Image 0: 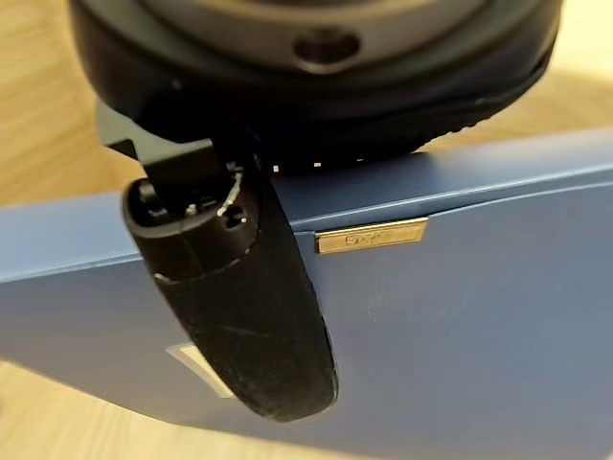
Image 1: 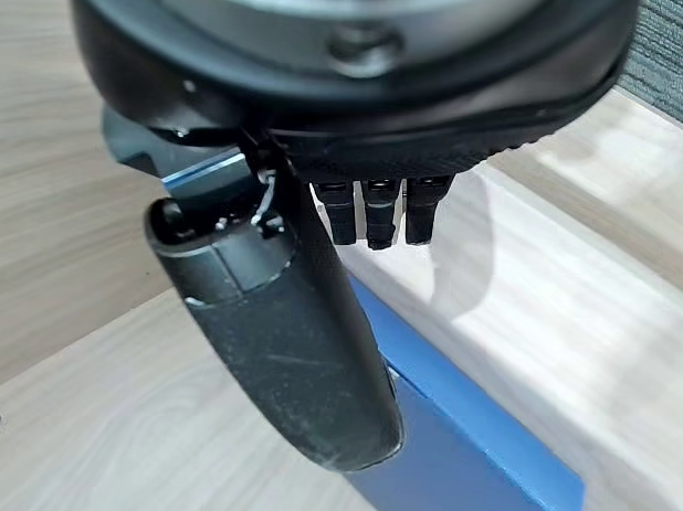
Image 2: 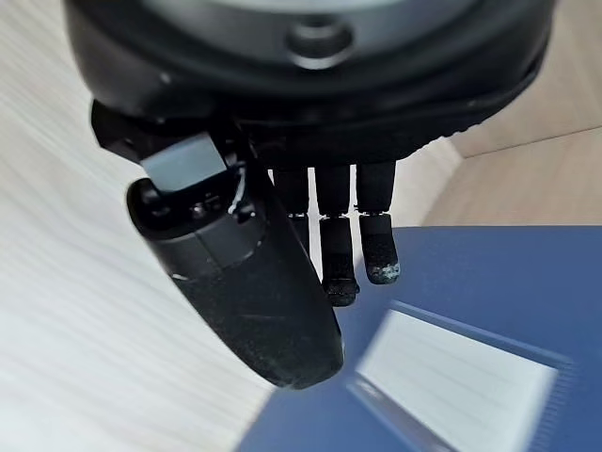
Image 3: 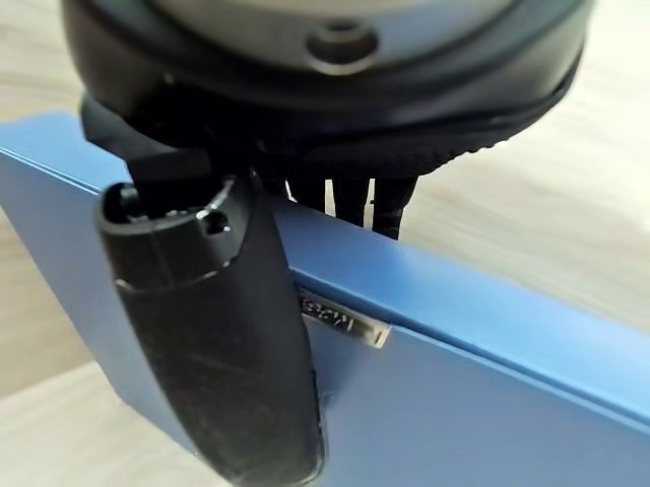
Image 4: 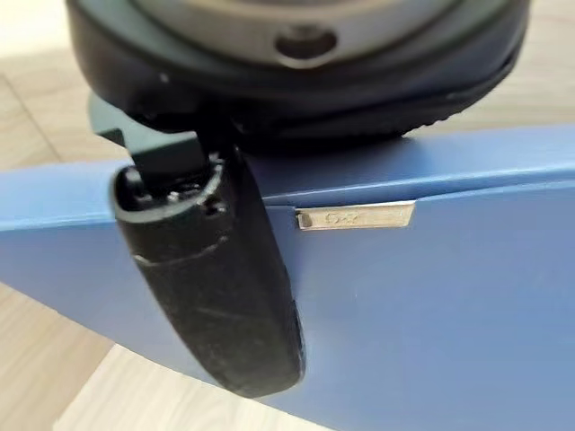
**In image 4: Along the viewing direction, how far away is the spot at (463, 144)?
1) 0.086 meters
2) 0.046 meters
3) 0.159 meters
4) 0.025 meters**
1) 0.086 meters

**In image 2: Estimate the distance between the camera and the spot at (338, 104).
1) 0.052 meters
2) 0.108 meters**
1) 0.052 meters

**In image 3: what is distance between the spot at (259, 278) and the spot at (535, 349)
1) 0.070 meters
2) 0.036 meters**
1) 0.070 meters

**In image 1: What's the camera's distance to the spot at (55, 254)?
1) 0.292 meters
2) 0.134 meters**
1) 0.292 meters

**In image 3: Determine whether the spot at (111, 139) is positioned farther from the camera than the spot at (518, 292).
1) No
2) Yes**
1) No

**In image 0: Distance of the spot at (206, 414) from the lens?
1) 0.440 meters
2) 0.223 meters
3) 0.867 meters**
2) 0.223 meters

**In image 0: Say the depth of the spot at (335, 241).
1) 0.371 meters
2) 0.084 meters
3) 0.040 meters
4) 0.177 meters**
2) 0.084 meters

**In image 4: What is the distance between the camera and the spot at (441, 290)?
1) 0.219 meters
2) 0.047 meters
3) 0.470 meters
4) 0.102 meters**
4) 0.102 meters

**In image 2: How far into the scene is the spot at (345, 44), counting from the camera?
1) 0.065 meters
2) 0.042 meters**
2) 0.042 meters

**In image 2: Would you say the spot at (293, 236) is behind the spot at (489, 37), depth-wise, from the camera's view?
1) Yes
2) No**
1) Yes

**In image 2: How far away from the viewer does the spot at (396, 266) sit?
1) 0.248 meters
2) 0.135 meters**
2) 0.135 meters

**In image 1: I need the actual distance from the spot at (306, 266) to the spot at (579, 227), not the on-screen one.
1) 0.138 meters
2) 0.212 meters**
1) 0.138 meters

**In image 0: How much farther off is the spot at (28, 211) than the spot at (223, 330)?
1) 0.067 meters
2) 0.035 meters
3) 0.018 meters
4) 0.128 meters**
2) 0.035 meters

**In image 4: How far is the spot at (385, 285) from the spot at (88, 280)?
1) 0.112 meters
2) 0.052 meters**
1) 0.112 meters

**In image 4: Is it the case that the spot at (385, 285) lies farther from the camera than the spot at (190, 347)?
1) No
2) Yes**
2) Yes

